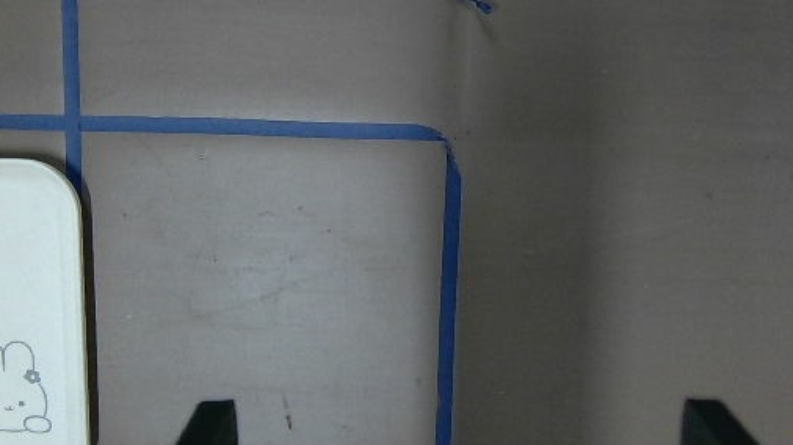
Input: Estimate the straight-line distance from the gripper tips to the small drawing at (7, 400). In cm, please.
Output: 43.7 cm
